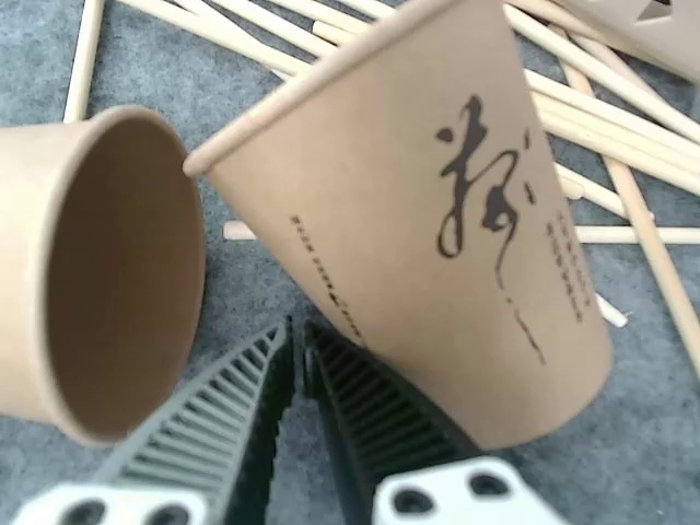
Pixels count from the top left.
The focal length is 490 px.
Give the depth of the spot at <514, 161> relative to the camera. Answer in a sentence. The depth of the spot at <514, 161> is 95 millimetres.
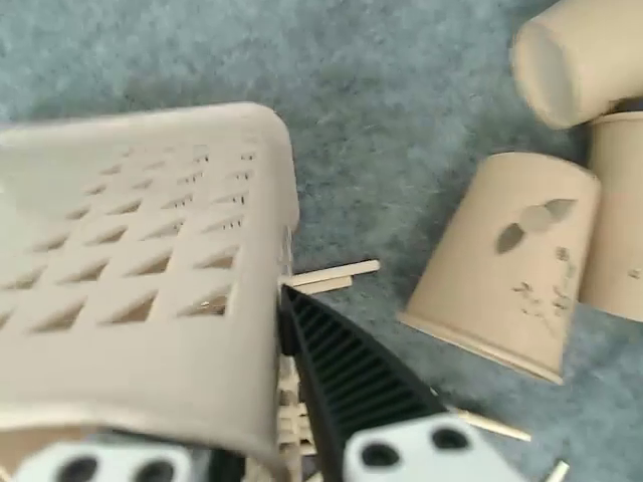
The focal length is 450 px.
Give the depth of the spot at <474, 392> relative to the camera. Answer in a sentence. The depth of the spot at <474, 392> is 237 millimetres.
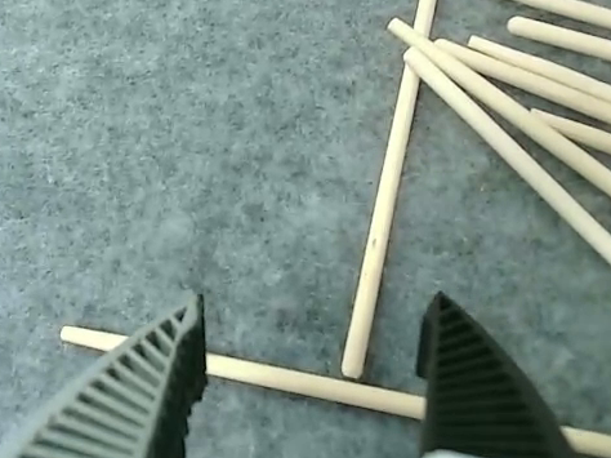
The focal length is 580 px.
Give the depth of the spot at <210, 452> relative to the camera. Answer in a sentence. The depth of the spot at <210, 452> is 165 millimetres.
